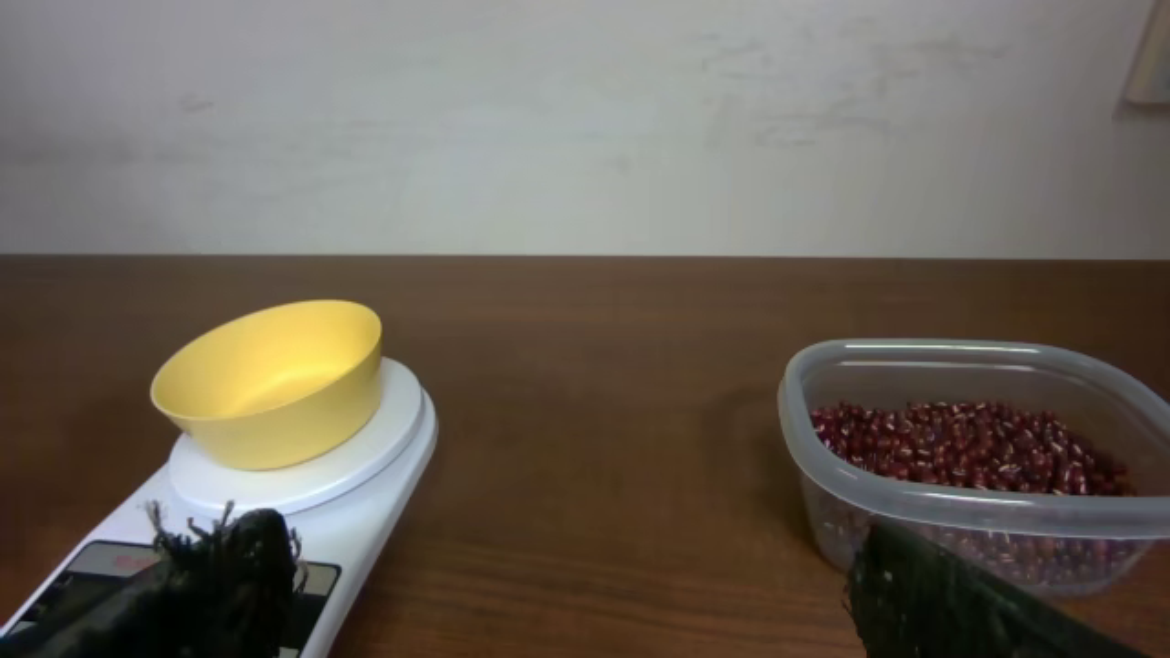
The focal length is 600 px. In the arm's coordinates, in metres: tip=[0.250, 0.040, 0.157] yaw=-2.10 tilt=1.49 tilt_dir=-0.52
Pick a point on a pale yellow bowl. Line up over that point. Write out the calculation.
Pale yellow bowl: pixel (265, 390)
Spot straight below the gripper: below the picture
Gap right in the picture: about -0.207 m
Gap up in the picture: about 0.236 m
Picture right, in the arm's axes = (cos(yaw), sin(yaw)) = (cos(-2.10), sin(-2.10)) = (-0.505, -0.863)
Picture up, in the arm's axes = (-sin(yaw), cos(yaw)) = (0.863, -0.505)
Move = gap right * picture right + gap up * picture up = -0.207 * (-0.505, -0.863) + 0.236 * (0.863, -0.505) = (0.308, 0.059) m
Target = tip + move = (0.250, 0.040) + (0.308, 0.059) = (0.558, 0.099) m
Length of the move = sqrt(0.308^2 + 0.059^2) = 0.314 m
Already lined up (within 0.02 m)? 0.314 >= 0.02, so no
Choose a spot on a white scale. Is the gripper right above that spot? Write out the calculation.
White scale: pixel (339, 494)
Spot straight below the gripper: below the picture
Gap right in the picture: about -0.135 m
Gap up in the picture: about 0.158 m
Picture right, in the arm's axes = (cos(yaw), sin(yaw)) = (cos(-2.10), sin(-2.10)) = (-0.505, -0.863)
Picture up, in the arm's axes = (-sin(yaw), cos(yaw)) = (0.863, -0.505)
Move = gap right * picture right + gap up * picture up = -0.135 * (-0.505, -0.863) + 0.158 * (0.863, -0.505) = (0.205, 0.037) m
Target = tip + move = (0.250, 0.040) + (0.205, 0.037) = (0.455, 0.077) m
Length of the move = sqrt(0.205^2 + 0.037^2) = 0.208 m
Lined up (within 0.02 m)? 0.208 >= 0.02, so no
